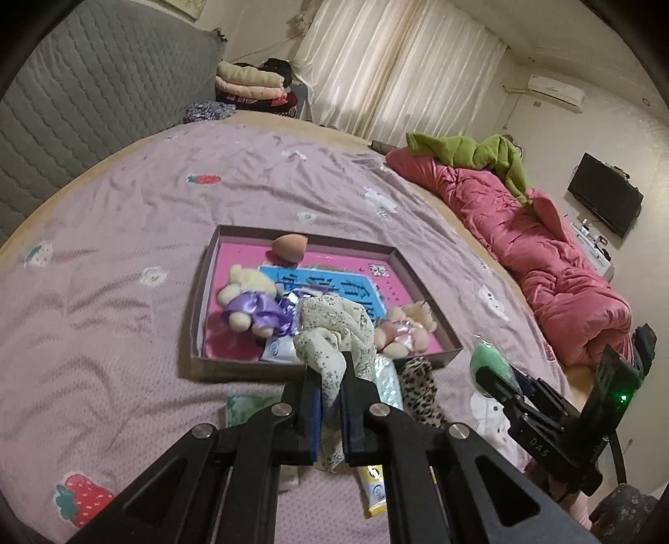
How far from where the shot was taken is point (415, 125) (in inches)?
94.89

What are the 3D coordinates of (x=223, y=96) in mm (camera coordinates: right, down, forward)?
(-739, -1342, 1260)

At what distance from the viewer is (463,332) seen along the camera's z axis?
0.373 m

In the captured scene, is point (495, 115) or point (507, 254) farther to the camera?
point (495, 115)

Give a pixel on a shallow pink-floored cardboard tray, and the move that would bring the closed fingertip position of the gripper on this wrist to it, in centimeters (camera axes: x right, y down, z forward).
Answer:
(197, 318), offset (-12.8, -1.0, 9.0)

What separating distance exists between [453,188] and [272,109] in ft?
4.455

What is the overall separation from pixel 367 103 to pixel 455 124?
116.2cm

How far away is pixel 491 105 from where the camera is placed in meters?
2.154

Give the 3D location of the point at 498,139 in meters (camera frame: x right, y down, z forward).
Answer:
(0.785, -0.719, 0.860)

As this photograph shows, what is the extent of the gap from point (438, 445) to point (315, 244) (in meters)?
0.363

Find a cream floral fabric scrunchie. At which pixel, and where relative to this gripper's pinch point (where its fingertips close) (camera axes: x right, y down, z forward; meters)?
(330, 339), offset (0.000, -0.013, -0.015)

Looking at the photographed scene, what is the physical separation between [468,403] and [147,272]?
434 millimetres

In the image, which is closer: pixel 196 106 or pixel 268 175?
pixel 268 175

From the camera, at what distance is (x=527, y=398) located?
0.631 feet

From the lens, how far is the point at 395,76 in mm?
1922

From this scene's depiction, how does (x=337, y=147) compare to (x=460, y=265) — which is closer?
(x=460, y=265)

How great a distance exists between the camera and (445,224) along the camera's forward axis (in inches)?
28.13

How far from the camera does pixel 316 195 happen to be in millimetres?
544

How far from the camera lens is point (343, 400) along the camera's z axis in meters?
0.086
